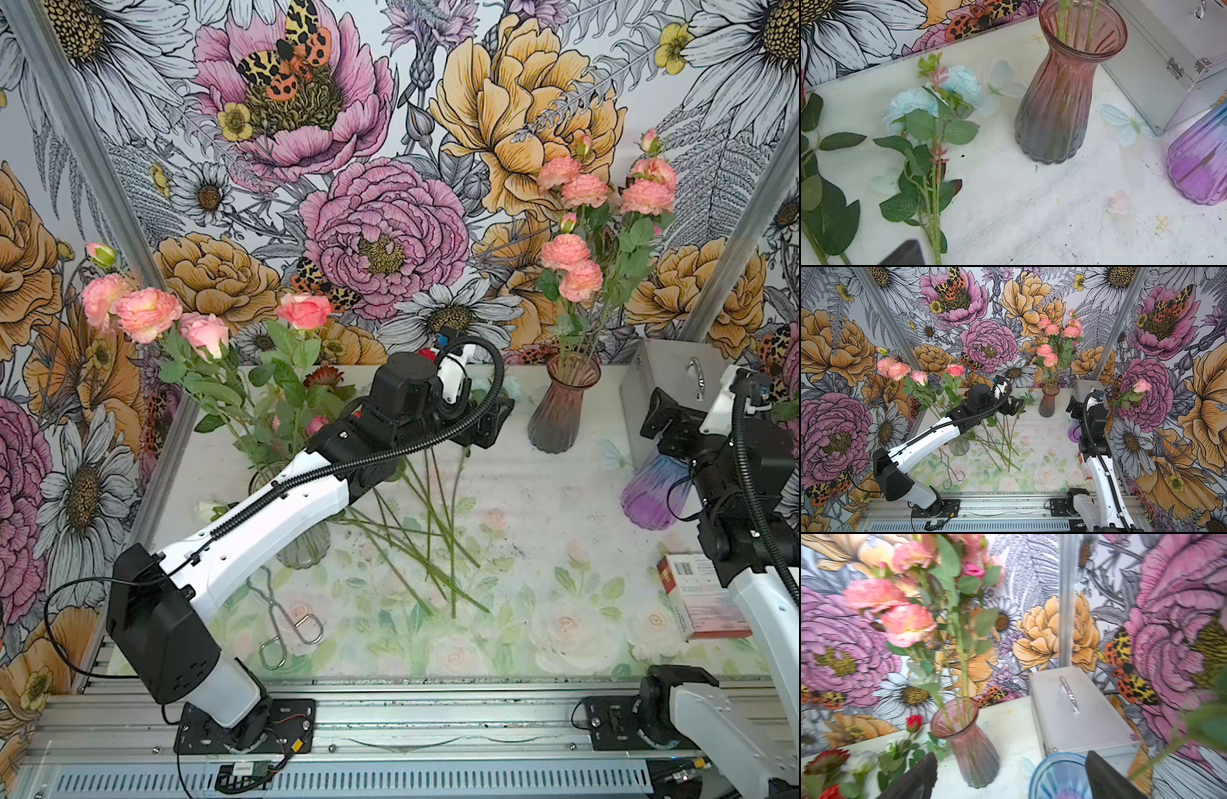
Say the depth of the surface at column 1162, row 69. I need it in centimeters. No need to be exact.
Depth: 49 cm.

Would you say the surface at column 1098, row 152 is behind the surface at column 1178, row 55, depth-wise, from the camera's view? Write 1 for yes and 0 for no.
1

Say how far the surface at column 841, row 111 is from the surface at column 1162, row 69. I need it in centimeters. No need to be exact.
They're about 46 cm apart.

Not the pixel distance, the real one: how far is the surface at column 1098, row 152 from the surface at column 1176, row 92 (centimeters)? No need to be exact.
I'd say 15 cm.

